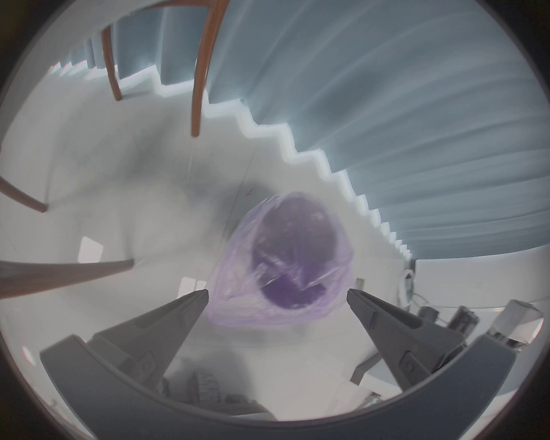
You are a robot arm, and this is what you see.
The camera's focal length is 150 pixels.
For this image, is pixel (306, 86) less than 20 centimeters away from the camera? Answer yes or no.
no
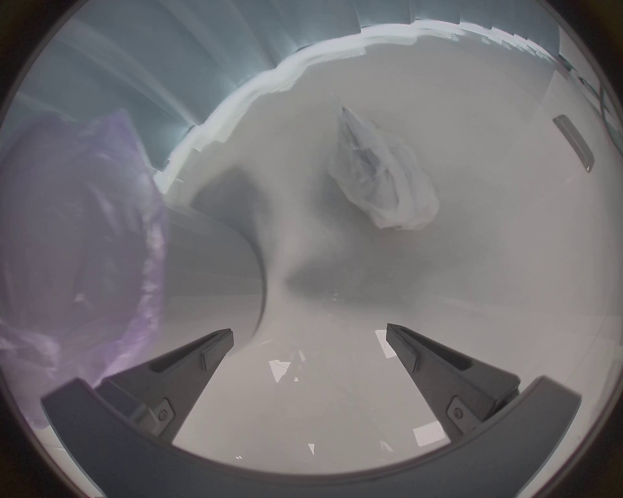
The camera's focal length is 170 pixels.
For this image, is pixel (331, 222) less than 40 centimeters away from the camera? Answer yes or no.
yes
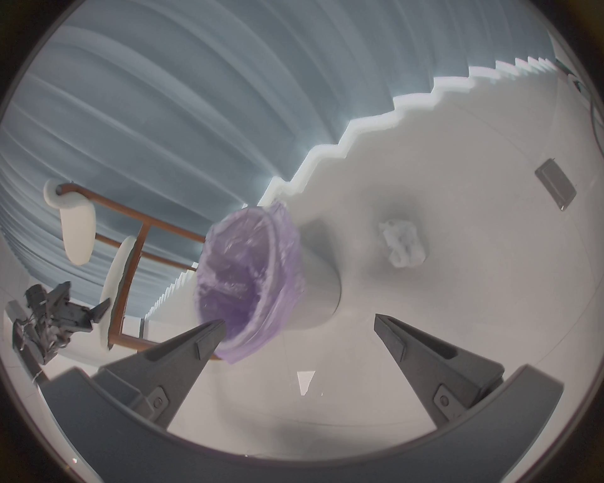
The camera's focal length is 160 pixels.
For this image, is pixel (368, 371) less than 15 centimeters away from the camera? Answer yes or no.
no
